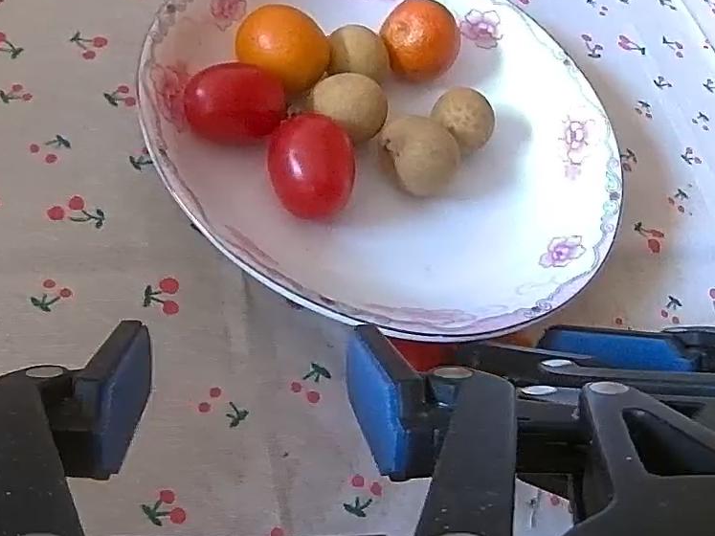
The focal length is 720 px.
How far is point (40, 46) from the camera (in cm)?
28.1
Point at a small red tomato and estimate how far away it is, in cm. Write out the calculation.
Location: (232, 104)
Endpoints: (183, 102), (285, 102)
Apparent size = 285 − 183 = 102 px
Physical size ≈ 3.6 cm
Depth = focal length × physical size / apparent size = 720 × 3.6 / 102 = 25.4 cm
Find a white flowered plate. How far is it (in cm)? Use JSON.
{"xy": [476, 260], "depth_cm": 24.8}
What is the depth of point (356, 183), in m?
0.259
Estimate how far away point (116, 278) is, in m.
0.228
